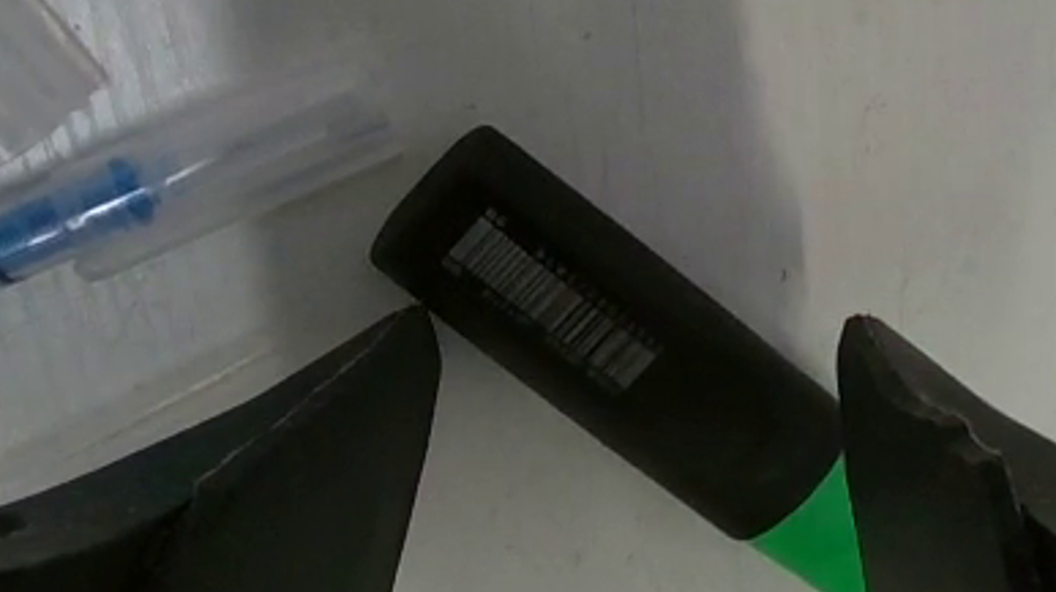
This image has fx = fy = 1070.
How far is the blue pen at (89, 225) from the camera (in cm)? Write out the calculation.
Real size: about 1.4 cm
Opposite edges: (65, 165), (109, 273)
Size in pixels = sqrt((109 - 65)^2 + (273 - 165)^2) = 117 px
Depth = focal length * real size / size in pixels = 1070 * 1.4 / 117 = 12.8 cm
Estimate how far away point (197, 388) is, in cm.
14.5
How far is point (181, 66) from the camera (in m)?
0.129
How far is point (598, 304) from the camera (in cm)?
14.4
